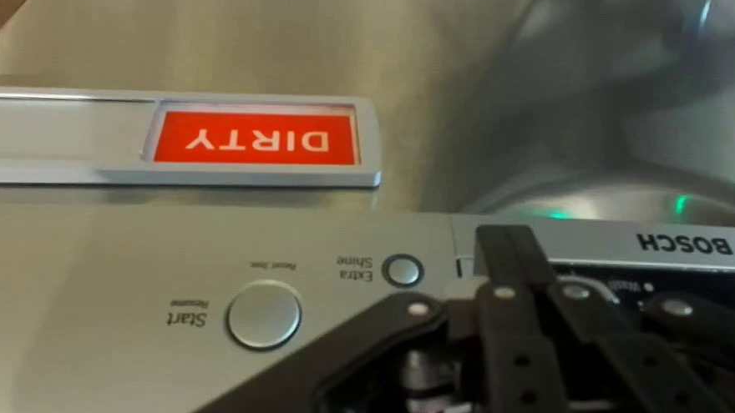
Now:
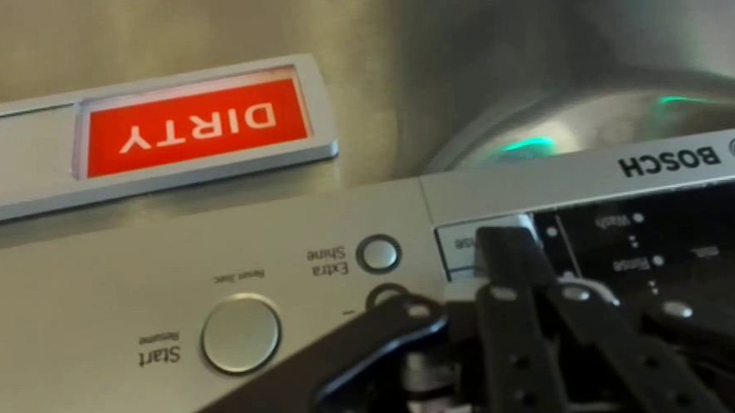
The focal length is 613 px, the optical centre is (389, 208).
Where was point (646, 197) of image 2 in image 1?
[658, 270]
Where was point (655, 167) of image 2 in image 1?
[670, 246]
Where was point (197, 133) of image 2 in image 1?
[257, 145]
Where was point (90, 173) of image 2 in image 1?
[156, 158]
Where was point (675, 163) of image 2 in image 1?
[689, 246]
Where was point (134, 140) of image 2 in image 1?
[200, 140]
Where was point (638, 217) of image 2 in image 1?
[648, 286]
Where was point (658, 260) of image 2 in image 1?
hidden
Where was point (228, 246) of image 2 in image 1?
[267, 239]
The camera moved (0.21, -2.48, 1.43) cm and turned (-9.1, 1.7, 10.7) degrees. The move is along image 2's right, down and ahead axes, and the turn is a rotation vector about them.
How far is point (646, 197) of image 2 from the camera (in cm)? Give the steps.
Match in image 1: (658, 270)
Lens distortion: small
With the camera's turn undone = (658, 270) rotated by (9.1, -1.7, -10.7) degrees = (635, 124)
Shift in y = 124 − 197 = -73 px
Pixels from centre = 124 − 208 = -84 px
Depth = (focal length × move down − pixels from centre × move ahead) / shift = (613 × (-2.48) − (-84) × 1.43) / (-73) = (-1520.24 − (-120.12)) / (-73) = -1400.12 / (-73) = 19.2 cm
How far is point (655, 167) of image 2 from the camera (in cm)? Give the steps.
Match in image 1: (670, 246)
Lens distortion: small
With the camera's turn undone = (670, 246) rotated by (9.1, -1.7, -10.7) degrees = (644, 98)
Shift in y = 98 − 167 = -69 px
Pixels from centre = 98 − 208 = -110 px
Depth = (focal length × move down − pixels from centre × move ahead) / shift = (613 × (-2.48) − (-110) × 1.43) / (-69) = (-1520.24 − (-157.3)) / (-69) = -1362.94 / (-69) = 19.8 cm
